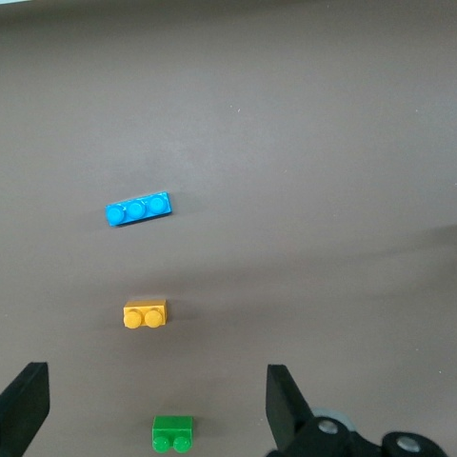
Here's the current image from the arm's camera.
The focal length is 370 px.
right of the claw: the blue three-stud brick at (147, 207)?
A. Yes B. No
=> B
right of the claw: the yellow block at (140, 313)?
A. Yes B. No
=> B
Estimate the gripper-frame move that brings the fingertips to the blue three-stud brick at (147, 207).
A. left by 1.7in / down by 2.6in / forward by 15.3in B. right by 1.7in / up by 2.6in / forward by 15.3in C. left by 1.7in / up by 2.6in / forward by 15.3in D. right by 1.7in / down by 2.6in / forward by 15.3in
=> C
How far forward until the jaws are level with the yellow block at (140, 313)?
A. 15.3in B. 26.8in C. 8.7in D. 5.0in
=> A
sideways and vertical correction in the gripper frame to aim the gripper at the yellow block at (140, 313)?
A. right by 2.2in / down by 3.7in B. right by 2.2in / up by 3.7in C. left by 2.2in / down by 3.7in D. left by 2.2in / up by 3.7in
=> C
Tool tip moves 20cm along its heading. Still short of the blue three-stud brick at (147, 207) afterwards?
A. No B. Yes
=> B
